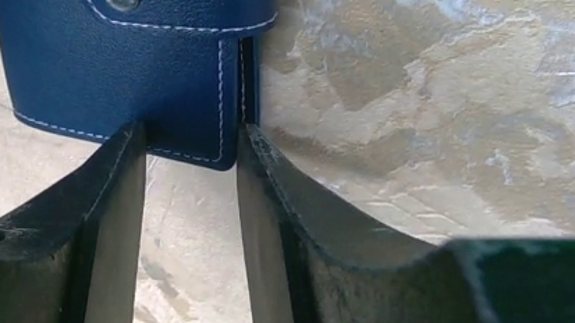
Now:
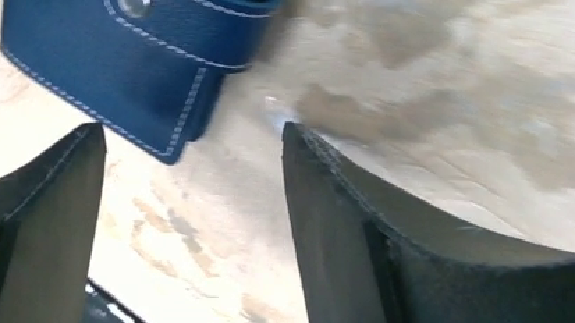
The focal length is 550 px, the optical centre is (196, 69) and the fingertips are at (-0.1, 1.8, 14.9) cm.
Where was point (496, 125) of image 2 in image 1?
[458, 161]
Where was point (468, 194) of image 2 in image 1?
[435, 226]
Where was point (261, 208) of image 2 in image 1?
[233, 249]
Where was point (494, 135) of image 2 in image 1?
[457, 170]
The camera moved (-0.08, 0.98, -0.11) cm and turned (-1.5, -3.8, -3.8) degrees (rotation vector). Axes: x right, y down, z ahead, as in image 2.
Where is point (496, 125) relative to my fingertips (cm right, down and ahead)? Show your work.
Match in image 1: (458, 161)
Lens distortion: small
Corrected for the turn = (458, 161) rotated by (1.5, 3.8, 3.8) degrees = (496, 168)
Shift in y = 168 - 125 = 43 px
Pixels from centre = 168 - 69 = 99 px
Depth = (focal length × move down - pixels from centre × move ahead) / shift = (550 × 0.98 - 99 × (-0.11)) / 43 = (539 - (-10.89)) / 43 = 549.89 / 43 = 12.8 cm
Right of the camera = (x - centre x) × depth / focal length = (496 - 196) × 12.8 / 550 = 7.0 cm
Down from the camera = (y - centre y) × depth / focal length = (125 - 69) × 12.8 / 550 = 1.3 cm
Offset = (right, down, depth) - fingertips = (7.0, 1.3, 12.8) - (-0.1, 1.8, 14.9) = (7.1, -0.5, -2.1) cm
Would closing now pinch that exact spot? no
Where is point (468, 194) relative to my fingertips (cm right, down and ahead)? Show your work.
Match in image 1: (435, 226)
Lens distortion: small
Corrected for the turn = (435, 226) rotated by (1.5, 3.8, 3.8) degrees = (467, 232)
Shift in y = 232 - 194 = 38 px
Pixels from centre = 232 - 69 = 163 px
Depth = (focal length × move down - pixels from centre × move ahead) / shift = (550 × 0.98 - 163 × (-0.11)) / 38 = (539 - (-17.93)) / 38 = 556.93 / 38 = 14.7 cm
Right of the camera = (x - centre x) × depth / focal length = (468 - 196) × 14.7 / 550 = 7.3 cm
Down from the camera = (y - centre y) × depth / focal length = (194 - 69) × 14.7 / 550 = 3.3 cm
Offset = (right, down, depth) - fingertips = (7.3, 3.3, 14.7) - (-0.1, 1.8, 14.9) = (7.4, 1.5, -0.2) cm
Would closing now pinch that exact spot? no
